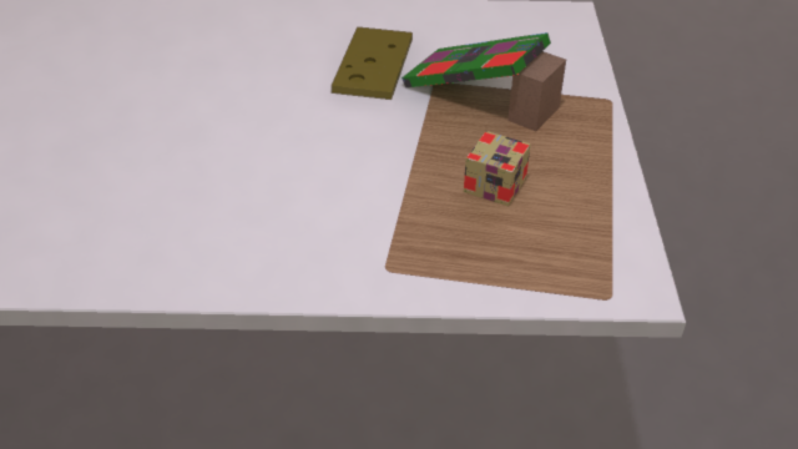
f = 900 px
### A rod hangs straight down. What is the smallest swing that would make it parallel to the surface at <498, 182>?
0 deg

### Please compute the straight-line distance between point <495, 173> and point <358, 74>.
0.338 m

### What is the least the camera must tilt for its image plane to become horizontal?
48 deg

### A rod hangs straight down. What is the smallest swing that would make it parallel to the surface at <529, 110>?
0 deg

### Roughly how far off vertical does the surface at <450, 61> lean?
64 deg

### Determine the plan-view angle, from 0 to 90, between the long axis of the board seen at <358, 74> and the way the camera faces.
10 deg

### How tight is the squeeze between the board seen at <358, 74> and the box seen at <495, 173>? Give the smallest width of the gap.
0.200 m

